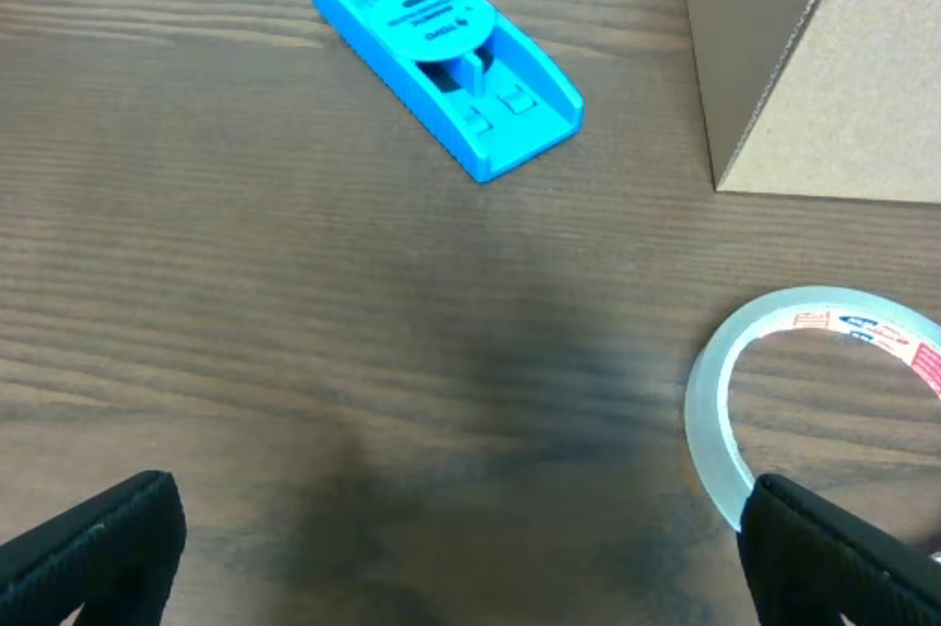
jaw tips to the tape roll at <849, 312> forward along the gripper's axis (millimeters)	102
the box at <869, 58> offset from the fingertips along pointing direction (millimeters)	115
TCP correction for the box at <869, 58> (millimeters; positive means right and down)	[120, -58]
